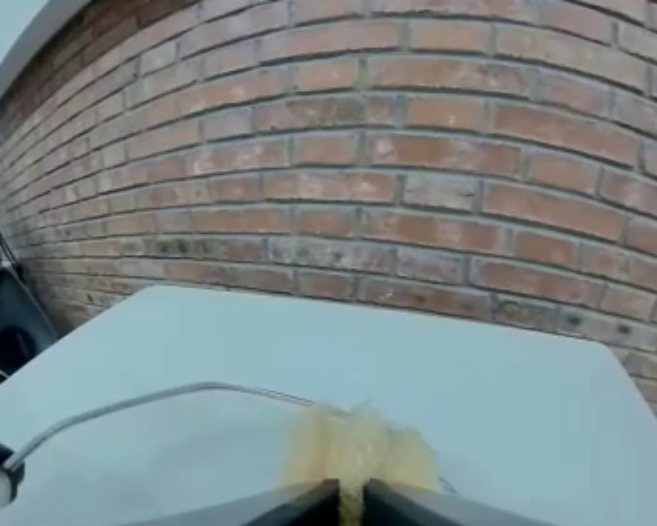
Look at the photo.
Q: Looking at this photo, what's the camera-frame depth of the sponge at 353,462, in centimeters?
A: Looks like 10.0 centimeters.
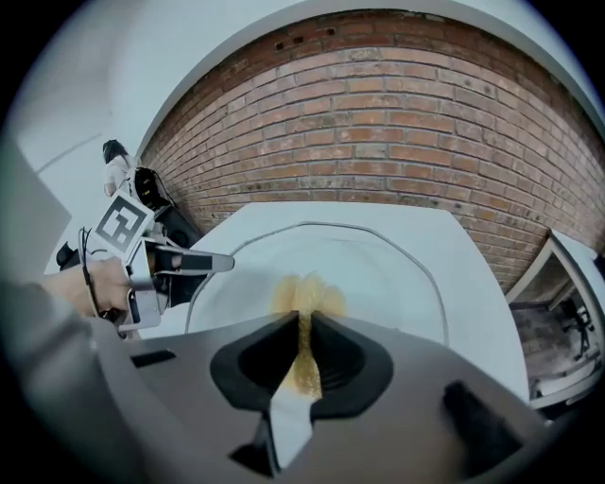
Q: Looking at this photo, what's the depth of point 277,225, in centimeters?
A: Looks like 44.1 centimeters.
